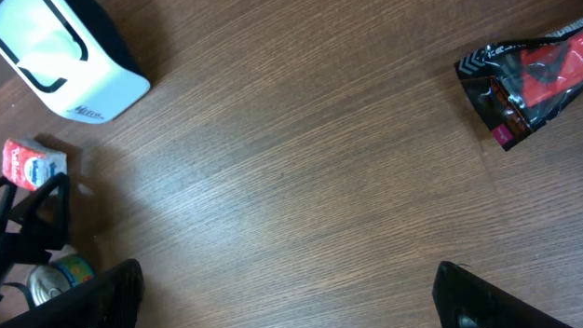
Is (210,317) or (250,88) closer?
(250,88)

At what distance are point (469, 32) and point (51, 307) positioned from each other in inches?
12.02

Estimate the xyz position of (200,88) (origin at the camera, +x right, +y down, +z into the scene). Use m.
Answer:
(-0.095, -0.078, 0.314)

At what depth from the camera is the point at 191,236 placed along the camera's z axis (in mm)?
331

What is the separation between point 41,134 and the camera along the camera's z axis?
37.6cm

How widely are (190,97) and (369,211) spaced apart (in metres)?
0.215

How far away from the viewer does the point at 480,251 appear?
25.9 centimetres

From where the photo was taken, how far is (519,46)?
0.223 metres

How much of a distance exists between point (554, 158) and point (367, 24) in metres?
0.188

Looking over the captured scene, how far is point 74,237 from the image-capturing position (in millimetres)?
374

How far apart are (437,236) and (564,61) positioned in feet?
0.520

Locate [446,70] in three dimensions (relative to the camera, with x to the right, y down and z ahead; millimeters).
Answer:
(131, -79, 255)

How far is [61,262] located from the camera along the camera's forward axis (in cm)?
35.4

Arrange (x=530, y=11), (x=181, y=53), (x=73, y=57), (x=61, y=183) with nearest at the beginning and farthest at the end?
(x=530, y=11) → (x=73, y=57) → (x=181, y=53) → (x=61, y=183)

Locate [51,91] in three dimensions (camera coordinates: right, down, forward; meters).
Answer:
(-0.229, -0.069, 0.283)

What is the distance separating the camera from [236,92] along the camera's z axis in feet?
1.000

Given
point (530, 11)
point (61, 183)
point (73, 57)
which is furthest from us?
point (61, 183)

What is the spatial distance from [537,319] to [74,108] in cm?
36.4

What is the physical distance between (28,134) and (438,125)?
48.0 centimetres

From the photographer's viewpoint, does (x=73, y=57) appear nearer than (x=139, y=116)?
Yes

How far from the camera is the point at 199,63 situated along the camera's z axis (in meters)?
0.312

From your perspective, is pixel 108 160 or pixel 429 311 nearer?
pixel 429 311

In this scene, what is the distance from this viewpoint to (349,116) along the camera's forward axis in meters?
0.278
